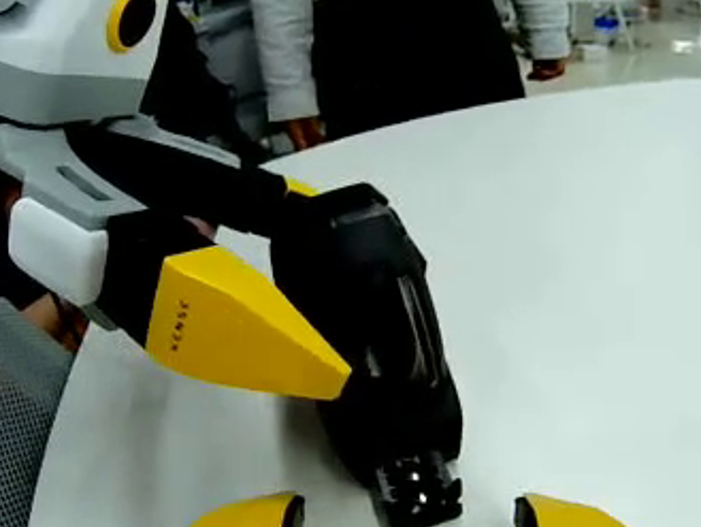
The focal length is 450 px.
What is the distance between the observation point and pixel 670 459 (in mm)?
122

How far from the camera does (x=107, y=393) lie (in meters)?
0.247

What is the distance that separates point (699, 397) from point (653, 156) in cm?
25.7

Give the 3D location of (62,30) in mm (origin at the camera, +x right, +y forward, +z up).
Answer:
(-88, 101, 68)

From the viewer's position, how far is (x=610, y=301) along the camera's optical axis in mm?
199

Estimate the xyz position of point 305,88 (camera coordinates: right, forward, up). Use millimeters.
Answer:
(-83, 736, 299)

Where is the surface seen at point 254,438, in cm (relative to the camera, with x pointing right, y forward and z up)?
(-4.6, 19.4, -7.9)

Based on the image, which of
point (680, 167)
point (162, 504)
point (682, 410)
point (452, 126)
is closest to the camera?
point (682, 410)

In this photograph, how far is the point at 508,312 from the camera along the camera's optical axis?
21.7 cm

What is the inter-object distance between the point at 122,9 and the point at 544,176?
0.311 metres

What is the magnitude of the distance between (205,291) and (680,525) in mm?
161

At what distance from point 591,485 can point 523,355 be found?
0.073 metres

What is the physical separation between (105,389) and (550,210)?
317mm

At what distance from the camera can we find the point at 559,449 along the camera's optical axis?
0.478ft

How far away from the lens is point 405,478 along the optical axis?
138 mm

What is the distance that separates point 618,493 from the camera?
12.1cm

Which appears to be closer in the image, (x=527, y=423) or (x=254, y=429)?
(x=527, y=423)

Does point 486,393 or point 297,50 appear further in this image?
point 297,50

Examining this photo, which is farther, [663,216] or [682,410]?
[663,216]

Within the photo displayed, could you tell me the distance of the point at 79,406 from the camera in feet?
0.795

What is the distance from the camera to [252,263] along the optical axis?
343mm

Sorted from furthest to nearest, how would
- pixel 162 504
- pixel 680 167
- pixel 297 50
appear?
pixel 297 50 → pixel 680 167 → pixel 162 504

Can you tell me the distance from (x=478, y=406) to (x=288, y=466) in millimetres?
84
